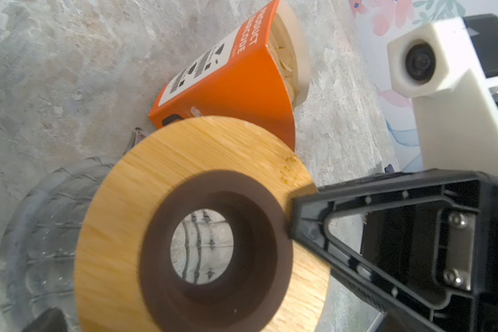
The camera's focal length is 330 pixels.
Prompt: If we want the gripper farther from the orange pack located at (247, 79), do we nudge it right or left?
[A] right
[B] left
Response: B

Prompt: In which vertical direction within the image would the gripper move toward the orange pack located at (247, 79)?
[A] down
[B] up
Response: B

